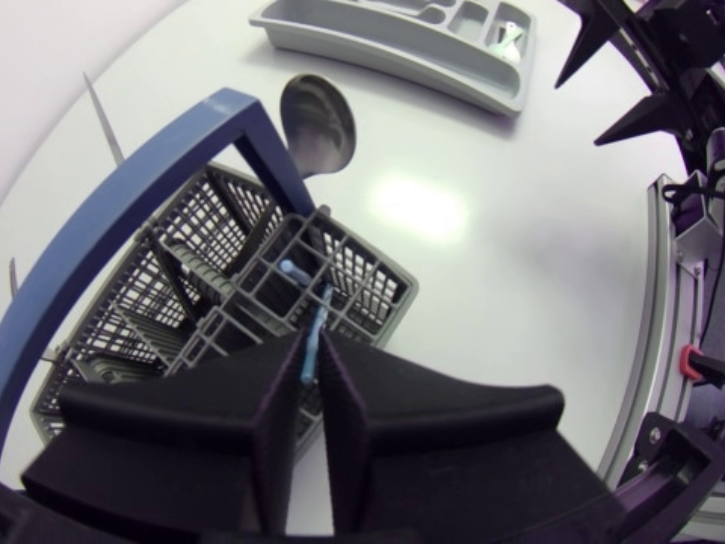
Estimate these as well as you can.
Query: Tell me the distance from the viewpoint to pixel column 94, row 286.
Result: The depth of pixel column 94, row 286 is 11.1 in.
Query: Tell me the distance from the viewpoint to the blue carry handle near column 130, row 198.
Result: The depth of the blue carry handle near column 130, row 198 is 2.7 in.
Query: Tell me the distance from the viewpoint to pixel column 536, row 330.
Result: The depth of pixel column 536, row 330 is 10.7 in.
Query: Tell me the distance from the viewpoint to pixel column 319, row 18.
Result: The depth of pixel column 319, row 18 is 15.2 in.
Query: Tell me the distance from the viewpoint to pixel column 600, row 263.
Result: The depth of pixel column 600, row 263 is 11.4 in.
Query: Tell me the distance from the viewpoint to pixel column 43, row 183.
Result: The depth of pixel column 43, row 183 is 13.0 in.
